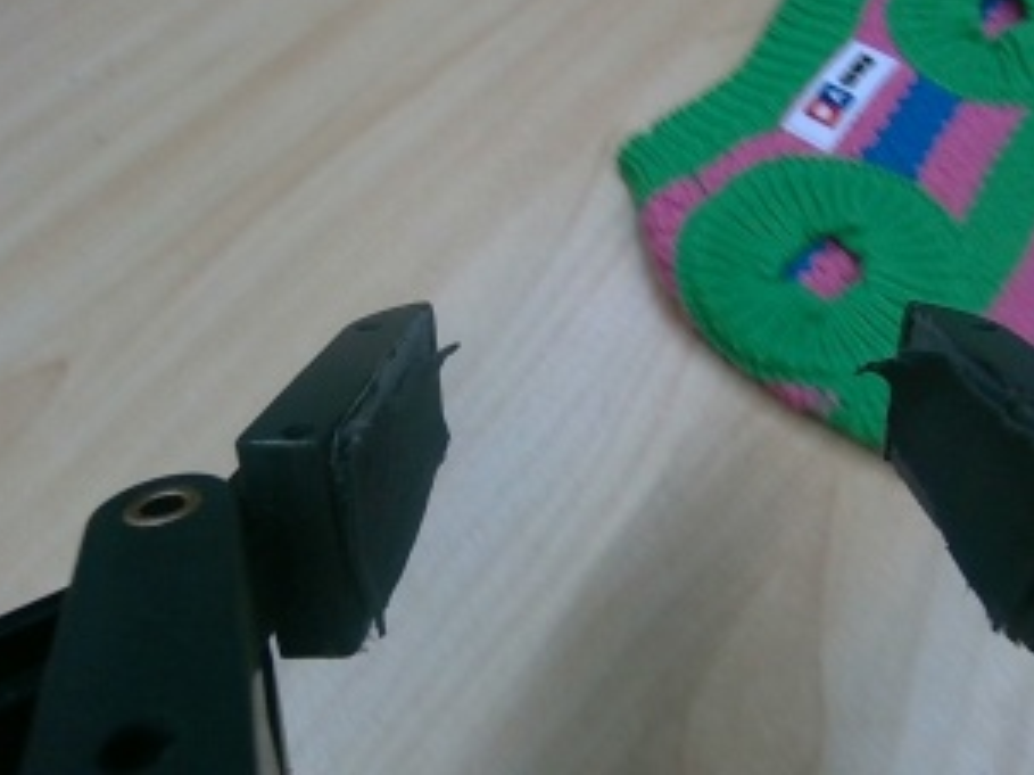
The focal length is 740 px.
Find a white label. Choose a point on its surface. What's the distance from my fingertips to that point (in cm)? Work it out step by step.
Where the fingertips would meet: pixel (680, 378), depth: about 11.2 cm
White label: pixel (841, 90), depth: about 19.3 cm
Ahead = object depth - fingertip depth = 19.3 - 11.2 = 8.1 cm
Right of the fingertips: about 4.9 cm
Down from the fingertips: about -7.4 cm
Straight-line distance = sqrt(ahead^2 + right^2 + down^2) = sqrt(8.1^2 + 4.9^2 + (-7.4)^2) = 12.0 cm
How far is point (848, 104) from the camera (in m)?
0.191
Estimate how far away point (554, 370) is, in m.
0.166
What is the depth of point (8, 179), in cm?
20.2
